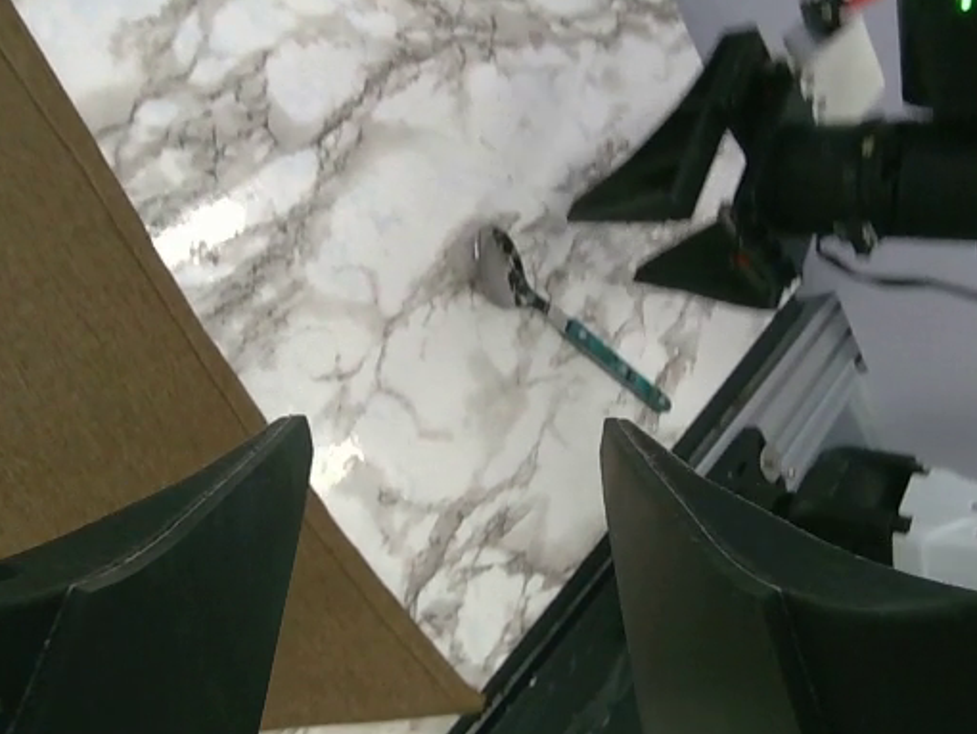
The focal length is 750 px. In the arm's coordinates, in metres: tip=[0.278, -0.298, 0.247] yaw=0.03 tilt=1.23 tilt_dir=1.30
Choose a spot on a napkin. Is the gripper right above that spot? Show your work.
Napkin: pixel (2, 311)
Going straight down, the gripper lands at: (140, 487)
Offset right in the image ≈ -0.060 m
Offset up in the image ≈ 0.067 m
Image right, in the arm's axes = (cos(yaw), sin(yaw)) = (cos(0.03), sin(0.03)) = (1.000, 0.030)
Image up, in the arm's axes = (-sin(yaw), cos(yaw)) = (-0.030, 1.000)
Move = offset right × image right + offset up × image up = -0.060 × (1.000, 0.030) + 0.067 × (-0.030, 1.000) = (-0.062, 0.065) m
Target = tip + move = (0.278, -0.298) + (-0.062, 0.065) = (0.216, -0.233) m
Length of the move = √((-0.062)² + 0.065²) = 0.090 m
Lined up (within 0.02 m)? 0.090 ≥ 0.02, so no
